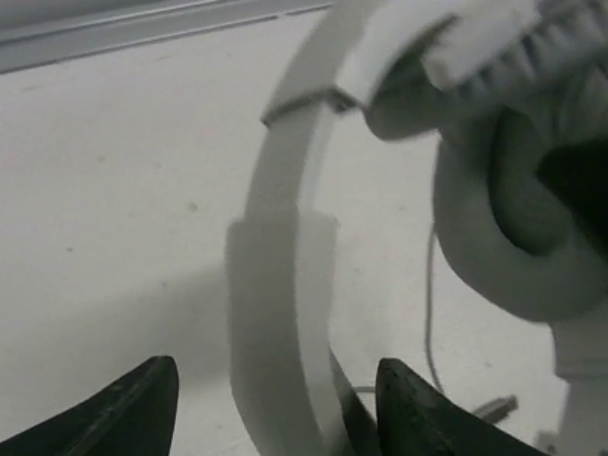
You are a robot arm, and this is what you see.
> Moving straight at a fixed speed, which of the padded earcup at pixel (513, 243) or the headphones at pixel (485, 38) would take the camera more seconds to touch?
the padded earcup
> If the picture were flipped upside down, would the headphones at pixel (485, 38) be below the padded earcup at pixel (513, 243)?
yes
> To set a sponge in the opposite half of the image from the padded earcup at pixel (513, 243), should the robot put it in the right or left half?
left
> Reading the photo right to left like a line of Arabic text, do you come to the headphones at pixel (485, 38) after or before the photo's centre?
before
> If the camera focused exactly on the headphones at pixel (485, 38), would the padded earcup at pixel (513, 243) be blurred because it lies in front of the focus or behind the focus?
behind the focus
